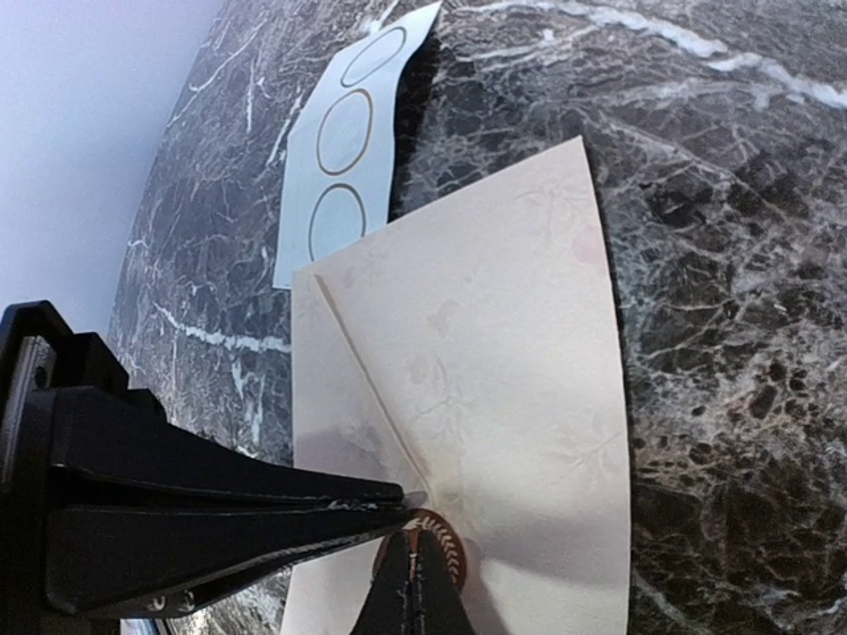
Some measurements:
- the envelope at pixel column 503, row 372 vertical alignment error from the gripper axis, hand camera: up 35 mm
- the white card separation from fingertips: 122 mm
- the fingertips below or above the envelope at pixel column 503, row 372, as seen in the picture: below
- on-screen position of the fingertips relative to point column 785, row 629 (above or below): above
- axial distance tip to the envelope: 20 mm
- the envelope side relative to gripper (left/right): right
